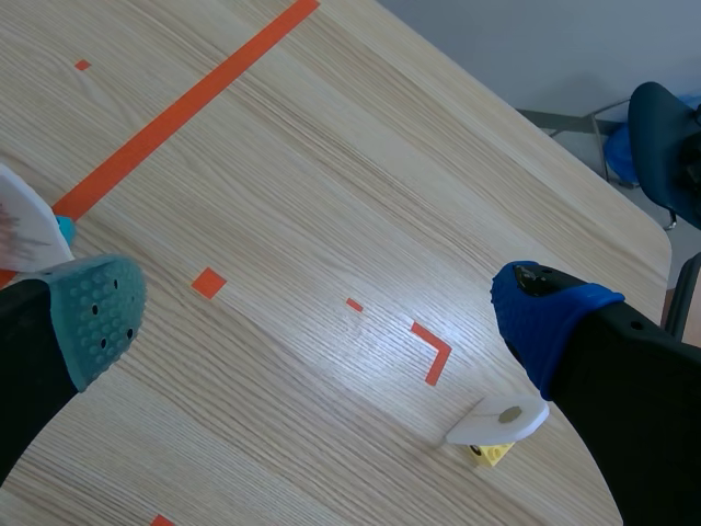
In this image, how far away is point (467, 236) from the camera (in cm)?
43.7

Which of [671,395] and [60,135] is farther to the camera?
[60,135]

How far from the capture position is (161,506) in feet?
0.91

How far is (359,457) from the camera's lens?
1.080 ft

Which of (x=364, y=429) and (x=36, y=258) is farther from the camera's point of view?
(x=364, y=429)

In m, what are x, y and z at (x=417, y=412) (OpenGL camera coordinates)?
(0.051, -0.127, -0.357)

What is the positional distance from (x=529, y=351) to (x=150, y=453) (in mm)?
278

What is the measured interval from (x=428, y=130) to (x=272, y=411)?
1.067 feet

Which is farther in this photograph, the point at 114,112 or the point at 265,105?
the point at 265,105

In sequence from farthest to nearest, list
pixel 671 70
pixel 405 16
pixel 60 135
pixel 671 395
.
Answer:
pixel 671 70 → pixel 405 16 → pixel 60 135 → pixel 671 395

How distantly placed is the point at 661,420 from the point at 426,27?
1293mm

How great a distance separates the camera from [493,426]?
1.043ft

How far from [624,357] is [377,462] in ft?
0.97

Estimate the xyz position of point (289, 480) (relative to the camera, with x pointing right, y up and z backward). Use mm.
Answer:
(-49, -159, -307)

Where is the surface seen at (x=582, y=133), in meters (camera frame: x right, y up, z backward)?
(0.890, 0.505, -1.678)

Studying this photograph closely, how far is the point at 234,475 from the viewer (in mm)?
296

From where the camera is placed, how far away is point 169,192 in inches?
13.58

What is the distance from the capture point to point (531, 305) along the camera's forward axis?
0.321 feet

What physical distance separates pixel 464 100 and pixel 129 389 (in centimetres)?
44.8

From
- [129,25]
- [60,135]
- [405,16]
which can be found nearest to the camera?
[60,135]

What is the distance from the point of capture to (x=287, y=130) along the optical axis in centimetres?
40.3

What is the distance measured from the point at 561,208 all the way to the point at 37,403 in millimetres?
524

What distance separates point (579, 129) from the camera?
1.66 meters
